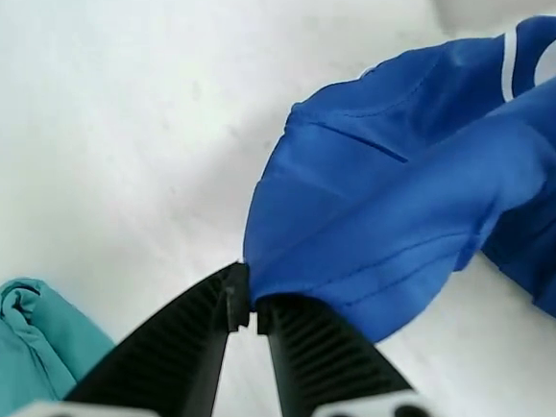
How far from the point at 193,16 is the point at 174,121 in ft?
0.213

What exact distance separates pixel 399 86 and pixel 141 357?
182 mm

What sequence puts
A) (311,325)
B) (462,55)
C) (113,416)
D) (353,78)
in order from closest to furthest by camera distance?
1. (113,416)
2. (311,325)
3. (462,55)
4. (353,78)

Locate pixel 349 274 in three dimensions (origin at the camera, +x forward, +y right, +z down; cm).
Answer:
(12.6, 2.1, 1.9)

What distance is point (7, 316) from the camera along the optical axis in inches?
10.65

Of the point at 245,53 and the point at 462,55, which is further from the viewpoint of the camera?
the point at 245,53

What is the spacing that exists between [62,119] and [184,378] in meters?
0.262

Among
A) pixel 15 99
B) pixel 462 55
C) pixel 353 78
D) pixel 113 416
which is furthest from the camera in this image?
pixel 15 99

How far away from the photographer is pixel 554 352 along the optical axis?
0.775 feet

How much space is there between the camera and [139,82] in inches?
11.09

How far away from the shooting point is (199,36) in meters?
0.271

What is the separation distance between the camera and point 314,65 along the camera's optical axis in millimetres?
257

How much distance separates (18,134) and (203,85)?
0.462 feet

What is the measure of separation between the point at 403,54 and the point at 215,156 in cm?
12.3

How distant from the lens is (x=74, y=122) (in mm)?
294

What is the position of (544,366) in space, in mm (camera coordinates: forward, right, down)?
(237, 146, 86)

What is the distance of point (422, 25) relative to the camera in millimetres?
243

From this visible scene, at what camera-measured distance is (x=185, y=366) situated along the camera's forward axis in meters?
0.090

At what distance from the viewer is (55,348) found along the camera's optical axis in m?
0.281

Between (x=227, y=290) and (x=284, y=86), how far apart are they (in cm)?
17.2

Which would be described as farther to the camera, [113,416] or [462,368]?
[462,368]

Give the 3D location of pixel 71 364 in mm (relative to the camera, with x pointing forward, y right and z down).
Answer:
(282, -135, 102)
